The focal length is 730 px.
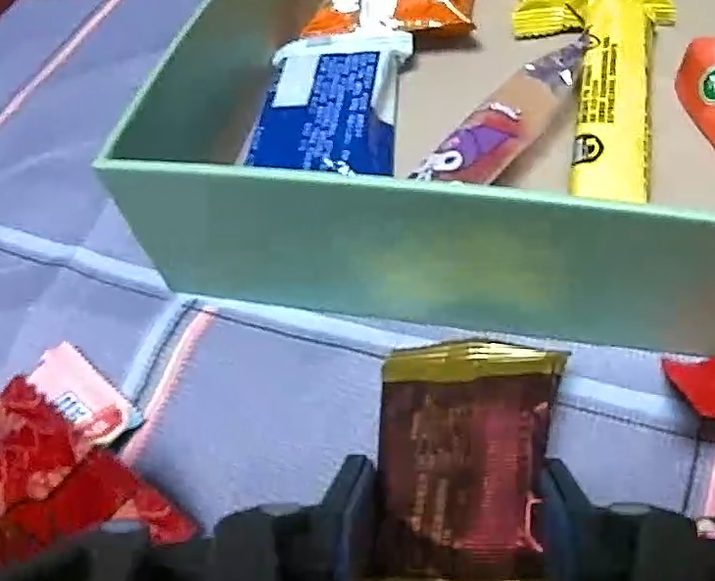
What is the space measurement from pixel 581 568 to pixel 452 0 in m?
0.229

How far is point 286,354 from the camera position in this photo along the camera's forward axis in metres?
0.204

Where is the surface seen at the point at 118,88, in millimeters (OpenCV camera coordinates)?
(-106, -87, 297)

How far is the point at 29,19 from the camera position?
0.365 meters

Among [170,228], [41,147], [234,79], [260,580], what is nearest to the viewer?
[260,580]

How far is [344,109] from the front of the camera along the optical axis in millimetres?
235

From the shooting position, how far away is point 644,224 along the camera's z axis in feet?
0.470

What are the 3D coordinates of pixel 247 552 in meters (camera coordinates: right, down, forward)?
(-0.014, 0.031, 0.083)

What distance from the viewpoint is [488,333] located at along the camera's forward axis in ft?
0.637

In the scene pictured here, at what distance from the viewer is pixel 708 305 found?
158mm

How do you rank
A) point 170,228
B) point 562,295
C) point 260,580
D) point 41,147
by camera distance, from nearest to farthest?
1. point 260,580
2. point 562,295
3. point 170,228
4. point 41,147

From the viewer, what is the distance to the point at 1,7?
2.103 ft

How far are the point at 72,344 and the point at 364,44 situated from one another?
0.146m

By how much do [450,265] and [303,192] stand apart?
3.9 centimetres

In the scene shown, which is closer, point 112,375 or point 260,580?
point 260,580

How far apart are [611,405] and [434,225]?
2.58 inches

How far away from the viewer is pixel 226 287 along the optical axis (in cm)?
21.2

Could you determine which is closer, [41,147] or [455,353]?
[455,353]

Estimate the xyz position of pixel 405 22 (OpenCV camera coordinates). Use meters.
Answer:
(0.016, -0.099, 0.258)

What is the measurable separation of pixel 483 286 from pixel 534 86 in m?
0.079

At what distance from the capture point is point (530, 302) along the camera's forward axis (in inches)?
6.99

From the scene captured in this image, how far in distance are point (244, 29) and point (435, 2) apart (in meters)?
0.072

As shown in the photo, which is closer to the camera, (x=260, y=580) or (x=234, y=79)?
(x=260, y=580)
